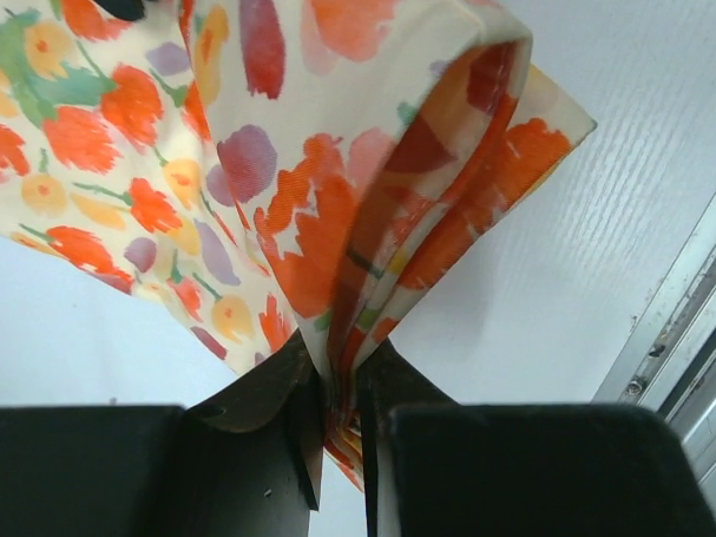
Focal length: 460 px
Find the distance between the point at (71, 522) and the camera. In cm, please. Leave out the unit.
2.9

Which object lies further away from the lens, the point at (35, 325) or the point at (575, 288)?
point at (35, 325)

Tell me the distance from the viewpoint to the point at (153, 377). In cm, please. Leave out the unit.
31.8

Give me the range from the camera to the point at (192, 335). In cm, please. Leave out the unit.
28.7

